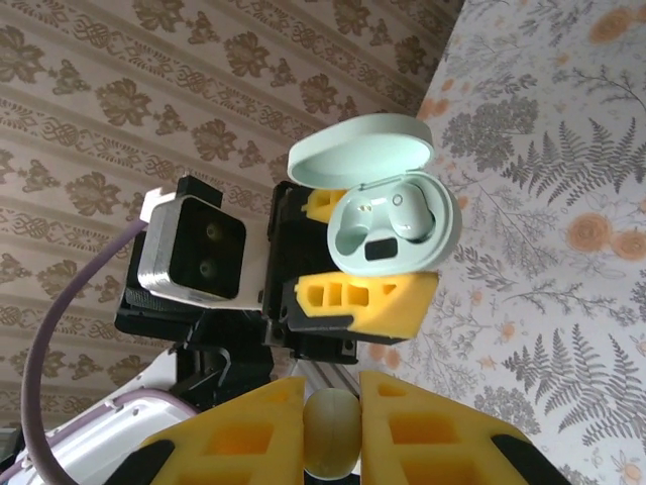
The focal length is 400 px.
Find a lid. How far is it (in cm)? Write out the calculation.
Location: (366, 149)
Edges: (288, 168), (430, 133)
Size in the image = √((430 - 288)² + (168 - 133)²) = 146 px
Real size ≈ 5.5 cm
Depth = focal length · real size / size in the image = 400 · 5.5 / 146 = 15.1 cm
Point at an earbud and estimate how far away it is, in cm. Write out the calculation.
Location: (411, 217)
Edges: (397, 185), (420, 239)
Size in the image = √((420 - 397)² + (239 - 185)²) = 59 px
Real size ≈ 2.2 cm
Depth = focal length · real size / size in the image = 400 · 2.2 / 59 = 14.9 cm
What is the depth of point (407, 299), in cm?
15.8
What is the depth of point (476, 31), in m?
0.614
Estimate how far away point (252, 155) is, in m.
0.663
